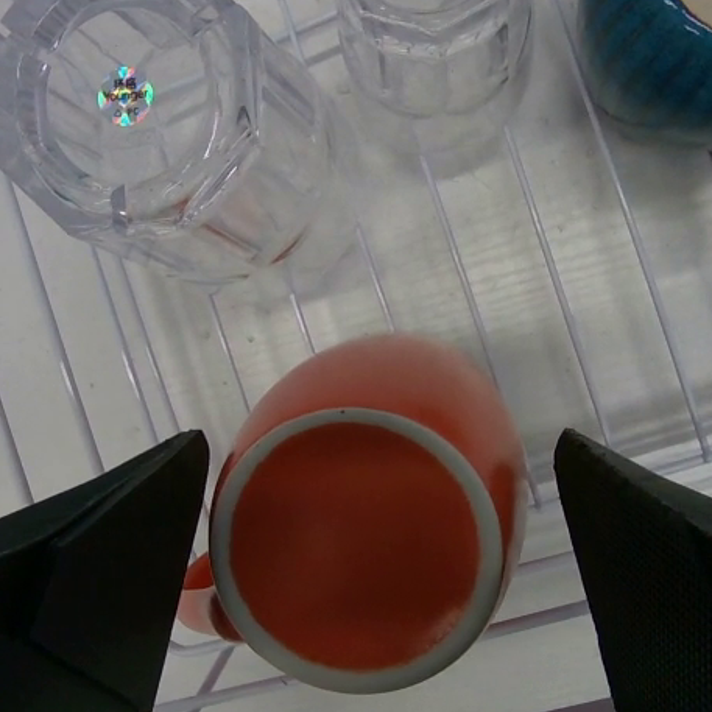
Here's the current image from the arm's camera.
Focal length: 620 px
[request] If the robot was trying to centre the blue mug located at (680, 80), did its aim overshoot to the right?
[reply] no
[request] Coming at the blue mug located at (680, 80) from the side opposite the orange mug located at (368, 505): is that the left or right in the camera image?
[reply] right
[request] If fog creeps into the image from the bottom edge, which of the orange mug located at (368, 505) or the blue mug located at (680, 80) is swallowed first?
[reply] the orange mug
